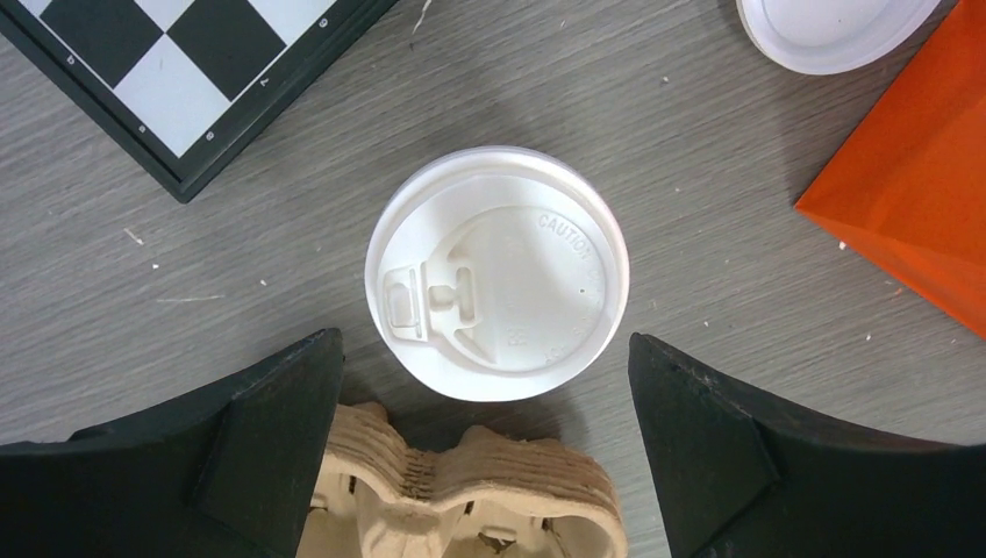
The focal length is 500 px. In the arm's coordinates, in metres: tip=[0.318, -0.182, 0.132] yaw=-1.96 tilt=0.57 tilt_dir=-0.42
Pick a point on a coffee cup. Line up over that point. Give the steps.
Coffee cup: pixel (498, 273)
Going straight down, the gripper lands at: (484, 321)
Error right in the picture ≈ 0.005 m
Error up in the picture ≈ 0.017 m
Picture right, in the arm's axes = (cos(yaw), sin(yaw)) = (cos(-1.96), sin(-1.96)) = (-0.379, -0.925)
Picture up, in the arm's axes = (-sin(yaw), cos(yaw)) = (0.925, -0.379)
Move = error right × picture right + error up × picture up = 0.005 × (-0.379, -0.925) + 0.017 × (0.925, -0.379) = (0.014, -0.011) m
Target = tip + move = (0.318, -0.182) + (0.014, -0.011) = (0.332, -0.193) m
Length of the move = √(0.014² + (-0.011)²) = 0.018 m
Lined up already (within 0.02 m)? 0.018 < 0.02, so yes
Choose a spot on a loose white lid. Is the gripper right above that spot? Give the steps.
Loose white lid: pixel (831, 29)
Going straight down, the gripper lands at: (484, 321)
Error right in the picture ≈ 0.155 m
Error up in the picture ≈ 0.104 m
Picture right, in the arm's axes = (cos(yaw), sin(yaw)) = (cos(-1.96), sin(-1.96)) = (-0.379, -0.925)
Picture up, in the arm's axes = (-sin(yaw), cos(yaw)) = (0.925, -0.379)
Move = error right × picture right + error up × picture up = 0.155 × (-0.379, -0.925) + 0.104 × (0.925, -0.379) = (0.037, -0.183) m
Target = tip + move = (0.318, -0.182) + (0.037, -0.183) = (0.355, -0.365) m
Length of the move = √(0.037² + (-0.183)²) = 0.187 m
Lined up (within 0.02 m)? 0.187 ≥ 0.02, so no
